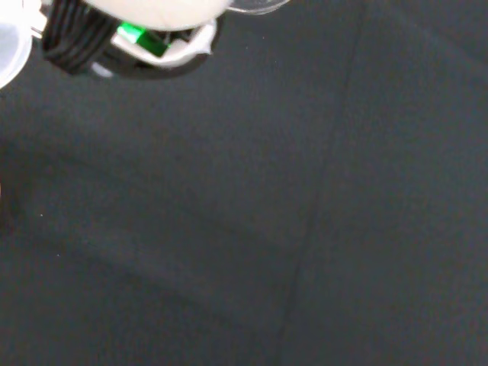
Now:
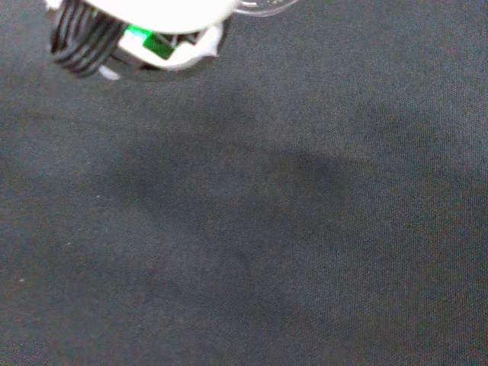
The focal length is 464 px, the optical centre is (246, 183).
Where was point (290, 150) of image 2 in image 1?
[210, 217]
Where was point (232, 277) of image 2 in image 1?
[167, 278]
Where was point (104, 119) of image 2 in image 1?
[114, 171]
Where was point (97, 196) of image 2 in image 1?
[104, 217]
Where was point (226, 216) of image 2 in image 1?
[171, 245]
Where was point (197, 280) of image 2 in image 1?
[150, 275]
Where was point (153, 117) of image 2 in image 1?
[142, 178]
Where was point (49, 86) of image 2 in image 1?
[84, 140]
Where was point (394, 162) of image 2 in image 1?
[258, 237]
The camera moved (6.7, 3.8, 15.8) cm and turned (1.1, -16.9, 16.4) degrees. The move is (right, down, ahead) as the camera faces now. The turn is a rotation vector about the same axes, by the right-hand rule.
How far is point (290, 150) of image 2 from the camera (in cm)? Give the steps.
Same point in image 1: (210, 217)
Lens distortion: small
With the camera's turn undone = (210, 217) rotated by (-1.1, 16.9, -16.4) degrees = (360, 216)
Shift in x = 360 - 290 = 70 px
Pixels from centre = 360 - 246 = 114 px
Depth = (focal length × move right - pixels from centre × move ahead) / shift = (464 × 6.7 - 114 × 15.8) / 70 = (3108.8 - 1801.2) / 70 = 1307.6 / 70 = 18.7 cm
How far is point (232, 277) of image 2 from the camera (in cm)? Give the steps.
Same point in image 1: (167, 278)
Lens distortion: small
With the camera's turn undone = (167, 278) rotated by (-1.1, 16.9, -16.4) degrees = (335, 286)
Shift in x = 335 - 232 = 103 px
Pixels from centre = 335 - 246 = 89 px
Depth = (focal length × move right - pixels from centre × move ahead) / shift = (464 × 6.7 - 89 × 15.8) / 103 = (3108.8 - 1406.2) / 103 = 1702.6 / 103 = 16.5 cm
